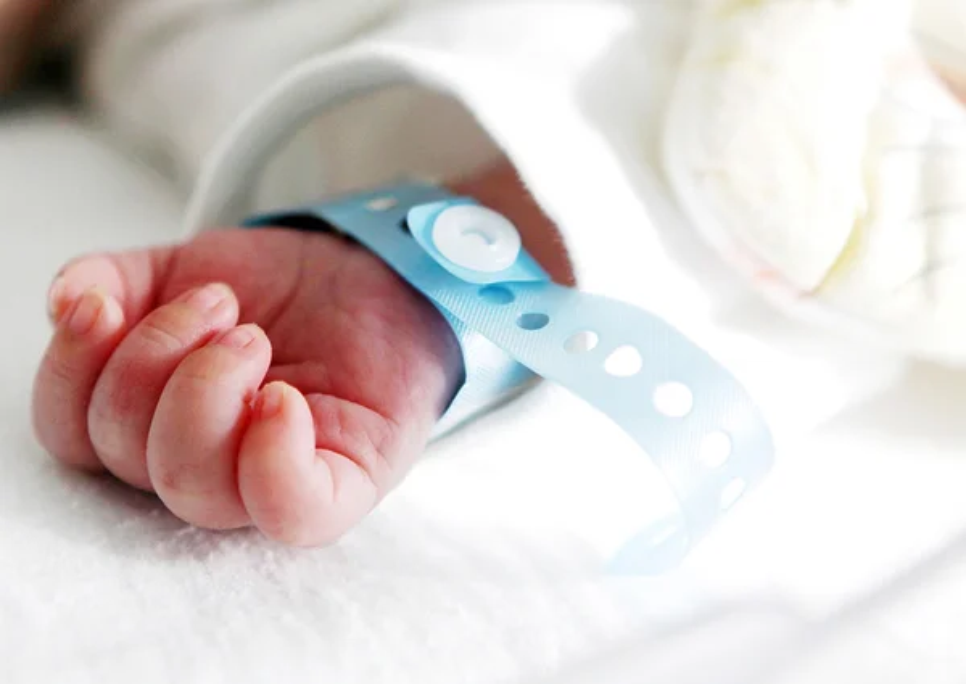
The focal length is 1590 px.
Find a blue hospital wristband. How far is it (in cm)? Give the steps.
Pixel: (564, 353)
Edge pixels: (337, 198), (747, 488)
Size in pixels = √((747 - 337)² + (488 - 198)²) = 502 px
Actual size ≈ 6.3 cm
Distance from the camera = focal length · actual size / size in pixels = 1590 · 6.3 / 502 = 20.0 cm
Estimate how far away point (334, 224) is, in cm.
21.8
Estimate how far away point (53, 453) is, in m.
0.194
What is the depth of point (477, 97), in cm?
21.8
